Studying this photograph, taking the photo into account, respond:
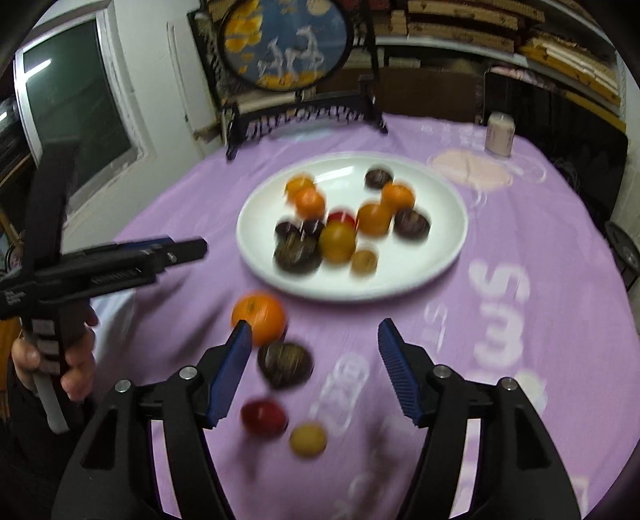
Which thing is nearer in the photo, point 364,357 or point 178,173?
point 364,357

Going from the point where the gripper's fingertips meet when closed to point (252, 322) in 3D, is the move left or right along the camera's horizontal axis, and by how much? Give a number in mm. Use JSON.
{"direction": "left", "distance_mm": 51}

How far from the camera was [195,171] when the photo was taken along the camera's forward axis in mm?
532

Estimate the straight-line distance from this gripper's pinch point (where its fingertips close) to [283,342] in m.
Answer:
0.06

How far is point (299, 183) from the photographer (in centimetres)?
30.3

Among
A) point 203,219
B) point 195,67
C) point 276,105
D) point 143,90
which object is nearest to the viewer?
point 203,219

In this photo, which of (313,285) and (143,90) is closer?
(313,285)

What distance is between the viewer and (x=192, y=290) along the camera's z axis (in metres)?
0.25

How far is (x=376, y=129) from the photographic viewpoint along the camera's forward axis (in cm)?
54.4

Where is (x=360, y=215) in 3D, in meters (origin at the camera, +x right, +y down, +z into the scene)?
(0.046, -0.048, 0.252)

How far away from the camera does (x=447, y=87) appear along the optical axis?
0.82 meters

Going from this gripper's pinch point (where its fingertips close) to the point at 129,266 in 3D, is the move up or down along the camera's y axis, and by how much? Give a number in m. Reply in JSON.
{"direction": "up", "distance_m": 0.033}

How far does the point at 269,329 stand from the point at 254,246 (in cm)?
10.6

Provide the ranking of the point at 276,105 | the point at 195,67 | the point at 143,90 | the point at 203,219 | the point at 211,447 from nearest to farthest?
the point at 211,447 < the point at 203,219 < the point at 276,105 < the point at 143,90 < the point at 195,67

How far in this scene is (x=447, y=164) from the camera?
1.216 feet

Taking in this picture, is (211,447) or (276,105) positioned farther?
(276,105)

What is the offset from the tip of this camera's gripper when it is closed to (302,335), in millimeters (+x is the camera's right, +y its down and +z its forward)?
(-14, 26, 73)

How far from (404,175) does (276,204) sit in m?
0.18

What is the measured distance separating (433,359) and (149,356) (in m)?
0.27

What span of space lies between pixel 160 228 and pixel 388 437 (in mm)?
432

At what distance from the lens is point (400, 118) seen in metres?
0.59

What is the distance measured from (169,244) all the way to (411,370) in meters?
0.17

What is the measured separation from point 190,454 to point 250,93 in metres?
1.65

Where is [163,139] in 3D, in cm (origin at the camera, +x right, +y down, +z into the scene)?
(-88.2, -70.4, 108.9)

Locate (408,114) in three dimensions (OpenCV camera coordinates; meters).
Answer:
(0.450, -0.723, 0.999)

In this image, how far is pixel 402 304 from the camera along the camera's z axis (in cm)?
20.7

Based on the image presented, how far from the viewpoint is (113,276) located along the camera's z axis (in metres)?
0.11
